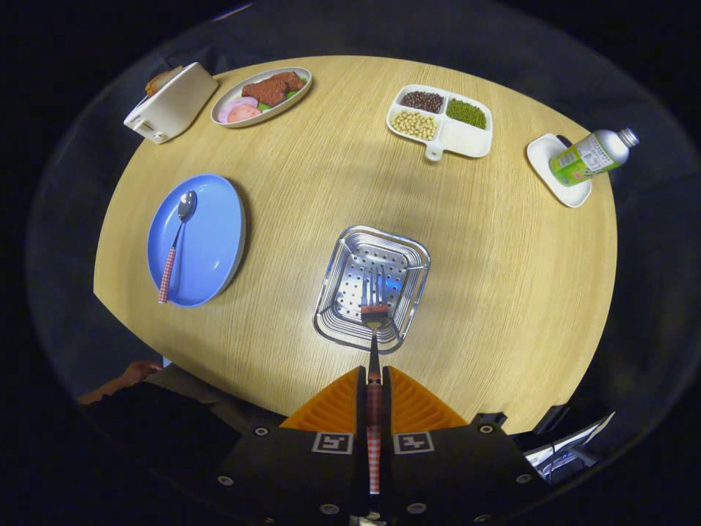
The depth of pixel (253, 184) is 30.8 cm.
Along the camera's viewing axis, pixel (533, 294) is 25.0 cm out.
Pixel (358, 215) sits 28.7 cm from the camera.
In this image, the depth of the desk near (501, 291) is roughly 25.7 cm.
Measured from the camera, the blue plate near (216, 242) is 29.7 cm away.
Seen from the camera, pixel (502, 412) lies at a depth of 23.4 cm.
The camera is separated from pixel (254, 239) by 29.9 cm.
From where the picture was taken, pixel (491, 340) is about 25.2 cm away.
